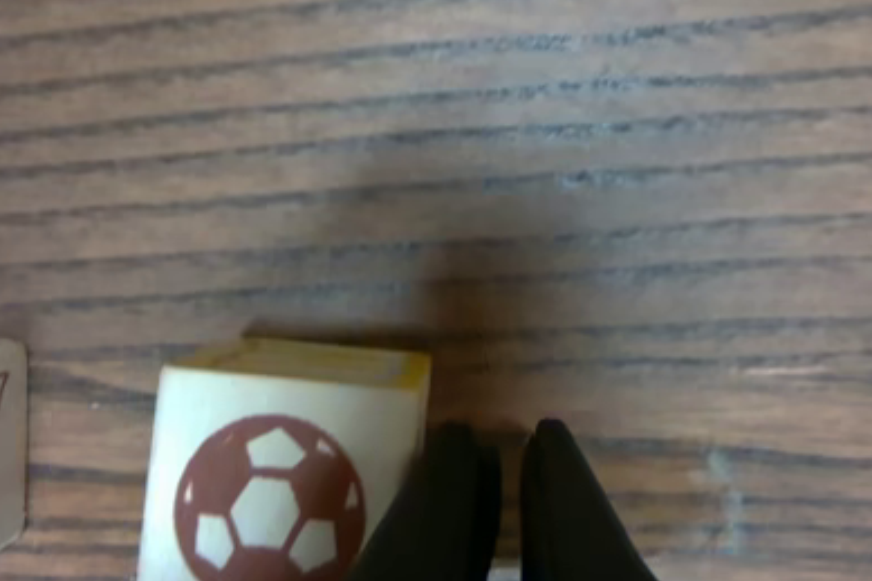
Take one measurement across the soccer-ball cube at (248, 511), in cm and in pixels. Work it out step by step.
Actual span ≈ 2.2 cm
Edge pixels: (175, 511), (364, 511)
Span in pixels = 364 - 175 = 189 px
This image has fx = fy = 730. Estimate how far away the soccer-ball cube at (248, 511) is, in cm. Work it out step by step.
Depth = focal length * actual span / span in pixels = 730 * 2.2 / 189 = 8.5 cm
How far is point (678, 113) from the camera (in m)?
0.11
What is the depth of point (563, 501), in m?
0.07
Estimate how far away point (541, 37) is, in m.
0.12
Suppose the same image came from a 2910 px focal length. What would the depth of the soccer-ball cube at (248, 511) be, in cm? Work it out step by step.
Depth = focal length * actual span / span in pixels = 2910 * 2.2 / 189 = 33.9 cm
